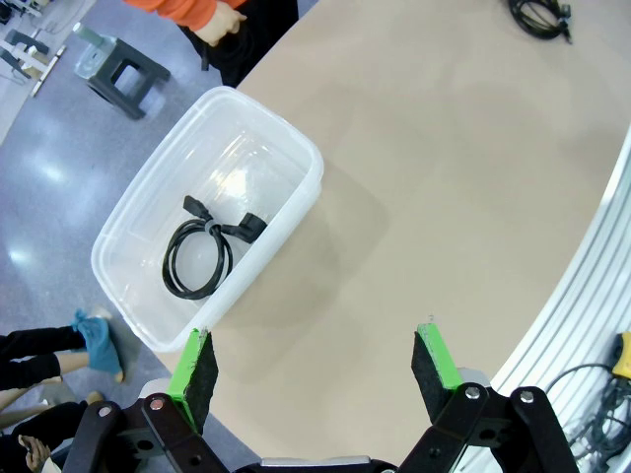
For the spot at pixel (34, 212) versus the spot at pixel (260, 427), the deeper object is the spot at pixel (34, 212).
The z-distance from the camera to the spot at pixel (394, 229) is 48.5 centimetres.
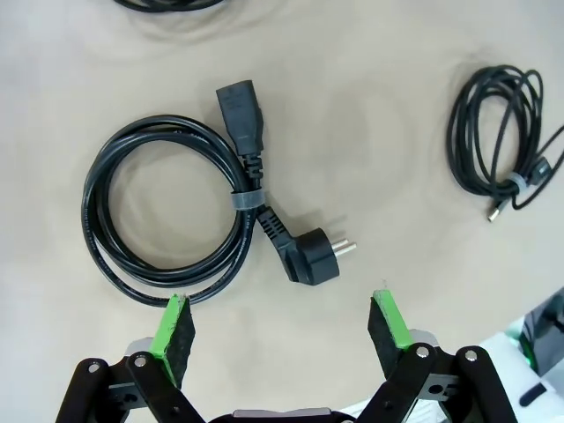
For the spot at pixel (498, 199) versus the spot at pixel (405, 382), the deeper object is the spot at pixel (498, 199).
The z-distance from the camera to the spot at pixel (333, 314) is 26.1 centimetres.
